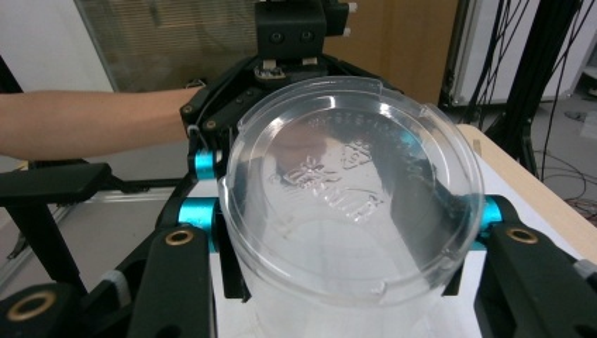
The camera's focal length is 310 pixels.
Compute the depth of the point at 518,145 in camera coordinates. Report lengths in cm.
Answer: approximately 126.3 cm
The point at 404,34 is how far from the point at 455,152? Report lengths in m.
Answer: approximately 1.931 m
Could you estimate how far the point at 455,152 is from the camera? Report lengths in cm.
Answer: approximately 8.9 cm
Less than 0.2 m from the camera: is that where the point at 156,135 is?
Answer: no
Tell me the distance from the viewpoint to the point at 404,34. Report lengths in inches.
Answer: approximately 69.4 in
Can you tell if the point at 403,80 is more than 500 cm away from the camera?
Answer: no
